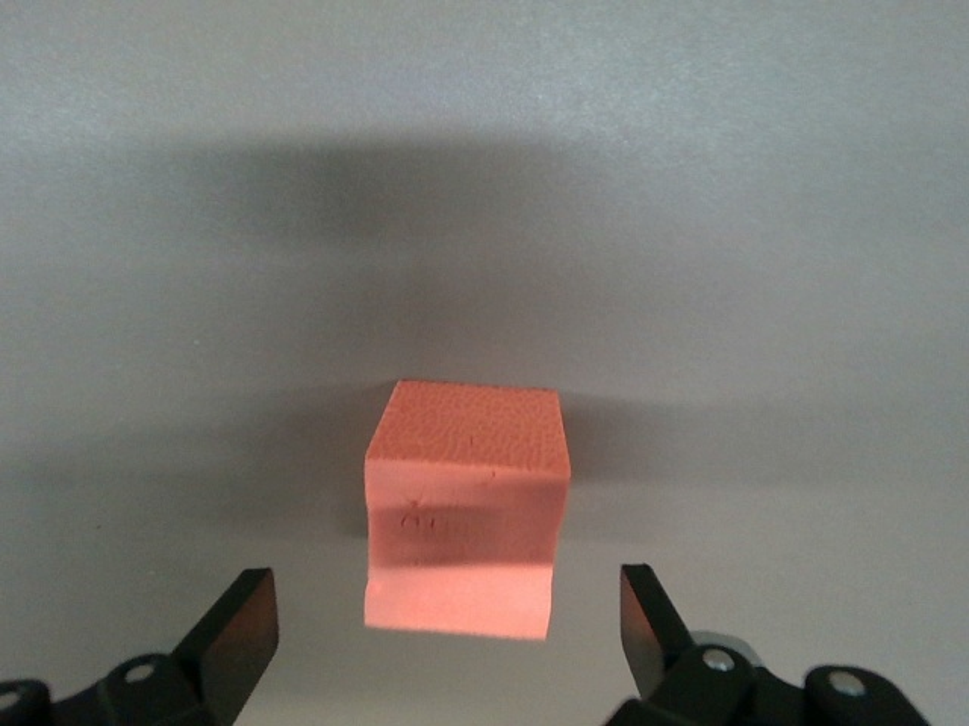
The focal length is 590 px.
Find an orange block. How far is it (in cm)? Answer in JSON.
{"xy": [465, 469], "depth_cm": 16.7}
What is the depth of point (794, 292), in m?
0.202
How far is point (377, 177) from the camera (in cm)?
19.4
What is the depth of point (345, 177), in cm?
19.4
